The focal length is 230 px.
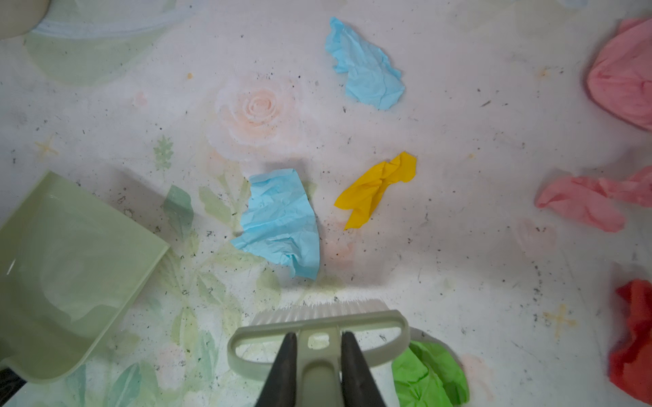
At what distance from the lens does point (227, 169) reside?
0.763 feet

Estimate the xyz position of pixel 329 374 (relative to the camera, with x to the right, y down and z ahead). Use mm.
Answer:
(3, 46, 71)

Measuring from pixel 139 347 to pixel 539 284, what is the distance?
0.372 meters

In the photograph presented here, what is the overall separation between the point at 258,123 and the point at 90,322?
220 mm

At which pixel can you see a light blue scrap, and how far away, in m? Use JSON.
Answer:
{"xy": [278, 222], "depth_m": 0.212}

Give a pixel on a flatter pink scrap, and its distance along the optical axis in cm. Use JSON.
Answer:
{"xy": [582, 201], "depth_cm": 18.7}

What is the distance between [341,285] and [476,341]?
12.3cm

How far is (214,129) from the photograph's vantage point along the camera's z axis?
0.780 ft

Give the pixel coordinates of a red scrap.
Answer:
(634, 334)

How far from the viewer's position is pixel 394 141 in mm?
221

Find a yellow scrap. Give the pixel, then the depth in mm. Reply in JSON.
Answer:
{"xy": [377, 190], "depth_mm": 213}

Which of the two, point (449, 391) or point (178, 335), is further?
point (178, 335)

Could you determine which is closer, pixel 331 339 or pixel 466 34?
pixel 331 339

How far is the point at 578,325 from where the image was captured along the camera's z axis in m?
0.192

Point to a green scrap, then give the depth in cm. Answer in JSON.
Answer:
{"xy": [430, 377], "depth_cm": 17.6}

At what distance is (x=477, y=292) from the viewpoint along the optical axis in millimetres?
201

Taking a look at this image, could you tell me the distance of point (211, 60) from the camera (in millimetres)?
246

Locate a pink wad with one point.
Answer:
(624,81)

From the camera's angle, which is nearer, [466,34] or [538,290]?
[538,290]

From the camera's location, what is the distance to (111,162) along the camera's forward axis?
244 millimetres

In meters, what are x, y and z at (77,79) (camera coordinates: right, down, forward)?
(-0.272, -0.145, 0.258)

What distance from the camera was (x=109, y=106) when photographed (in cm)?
25.1

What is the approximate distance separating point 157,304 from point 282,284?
0.125 metres
